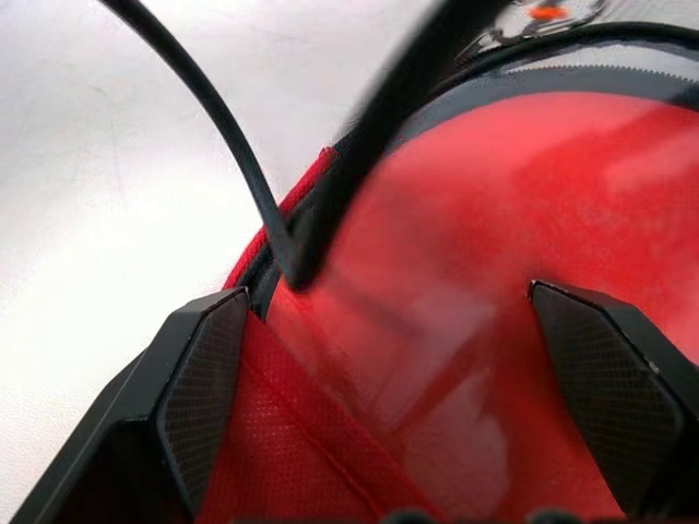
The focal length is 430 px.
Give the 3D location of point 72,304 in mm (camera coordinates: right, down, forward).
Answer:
(-80, 13, 126)

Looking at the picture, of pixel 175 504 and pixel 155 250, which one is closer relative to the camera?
pixel 175 504

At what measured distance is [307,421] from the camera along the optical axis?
0.09 metres

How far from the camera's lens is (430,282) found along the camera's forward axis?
0.10 m

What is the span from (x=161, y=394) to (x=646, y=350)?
7.3 cm

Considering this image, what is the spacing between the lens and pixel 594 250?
0.11m

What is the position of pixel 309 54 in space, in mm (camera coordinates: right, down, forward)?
(-13, -78, 162)

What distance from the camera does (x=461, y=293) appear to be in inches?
4.08

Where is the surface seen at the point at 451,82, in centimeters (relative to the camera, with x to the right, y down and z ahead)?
(3.2, -5.2, 12.6)

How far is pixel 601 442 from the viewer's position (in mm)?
74

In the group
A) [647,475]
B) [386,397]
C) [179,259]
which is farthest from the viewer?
[179,259]

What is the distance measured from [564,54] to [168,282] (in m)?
0.14

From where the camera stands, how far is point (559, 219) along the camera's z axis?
0.11m

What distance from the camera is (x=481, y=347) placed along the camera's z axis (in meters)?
0.10

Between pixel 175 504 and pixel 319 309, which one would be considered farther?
pixel 319 309

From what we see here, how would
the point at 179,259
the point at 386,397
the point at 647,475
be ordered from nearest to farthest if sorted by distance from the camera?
the point at 647,475 → the point at 386,397 → the point at 179,259

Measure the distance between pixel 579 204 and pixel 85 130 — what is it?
168 mm

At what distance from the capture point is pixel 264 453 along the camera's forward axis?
0.276 ft

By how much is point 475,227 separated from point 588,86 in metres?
0.06

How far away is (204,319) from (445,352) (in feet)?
0.17

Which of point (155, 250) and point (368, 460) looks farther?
point (155, 250)

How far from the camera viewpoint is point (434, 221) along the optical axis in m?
0.11
